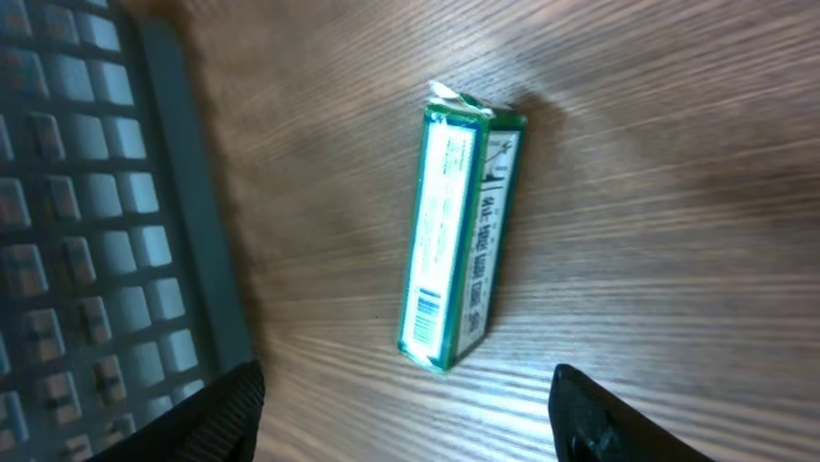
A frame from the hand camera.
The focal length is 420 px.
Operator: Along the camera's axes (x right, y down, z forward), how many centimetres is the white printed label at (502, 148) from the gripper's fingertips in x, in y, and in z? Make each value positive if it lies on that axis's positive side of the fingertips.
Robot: (3.3, -6.3, 4.8)
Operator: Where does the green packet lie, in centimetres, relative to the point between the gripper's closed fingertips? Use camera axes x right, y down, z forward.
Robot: (2.2, -6.6, 3.5)
